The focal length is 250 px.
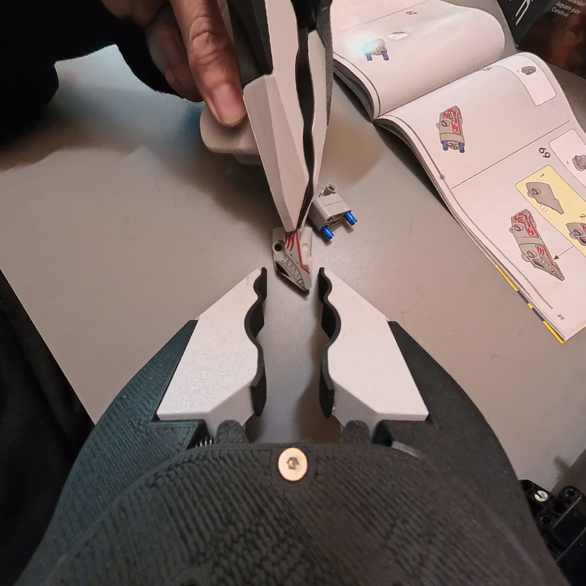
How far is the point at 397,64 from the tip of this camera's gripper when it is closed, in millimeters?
180

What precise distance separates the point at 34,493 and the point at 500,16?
48.5cm

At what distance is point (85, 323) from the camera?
147mm

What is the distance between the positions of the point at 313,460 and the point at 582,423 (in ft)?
0.58

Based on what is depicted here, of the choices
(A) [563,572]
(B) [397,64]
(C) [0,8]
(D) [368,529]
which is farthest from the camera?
(B) [397,64]

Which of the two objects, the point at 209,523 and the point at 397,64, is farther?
the point at 397,64

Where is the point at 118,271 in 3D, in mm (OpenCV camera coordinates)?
(-111, -13, 156)

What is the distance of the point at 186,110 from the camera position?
192 millimetres

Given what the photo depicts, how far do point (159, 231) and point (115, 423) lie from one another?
0.14m

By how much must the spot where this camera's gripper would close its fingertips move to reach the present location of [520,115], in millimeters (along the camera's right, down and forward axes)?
(165, -115, 26)

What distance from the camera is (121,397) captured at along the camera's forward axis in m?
0.07

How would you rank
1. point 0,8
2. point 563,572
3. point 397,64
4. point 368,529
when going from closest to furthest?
point 368,529, point 563,572, point 0,8, point 397,64

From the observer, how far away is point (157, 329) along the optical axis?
14.7 cm

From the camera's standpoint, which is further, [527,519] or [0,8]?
[0,8]

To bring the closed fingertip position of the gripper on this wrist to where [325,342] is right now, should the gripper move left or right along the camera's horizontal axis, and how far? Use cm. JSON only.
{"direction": "right", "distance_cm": 1.9}

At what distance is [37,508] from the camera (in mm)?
123

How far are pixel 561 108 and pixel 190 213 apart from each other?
28.2cm

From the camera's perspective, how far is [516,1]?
21.2 centimetres

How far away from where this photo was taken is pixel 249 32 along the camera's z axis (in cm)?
9.1

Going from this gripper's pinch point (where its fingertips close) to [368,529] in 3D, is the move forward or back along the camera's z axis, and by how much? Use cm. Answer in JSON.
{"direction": "back", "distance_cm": 11.1}

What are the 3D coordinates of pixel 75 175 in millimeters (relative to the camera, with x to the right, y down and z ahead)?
(-155, -84, 175)

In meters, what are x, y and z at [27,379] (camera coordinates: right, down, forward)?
(-0.148, 0.048, 0.137)

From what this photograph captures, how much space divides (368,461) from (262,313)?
7.0cm

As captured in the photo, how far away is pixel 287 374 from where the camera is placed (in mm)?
140

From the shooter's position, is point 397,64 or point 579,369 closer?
point 579,369

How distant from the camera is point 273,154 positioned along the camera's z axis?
113 mm
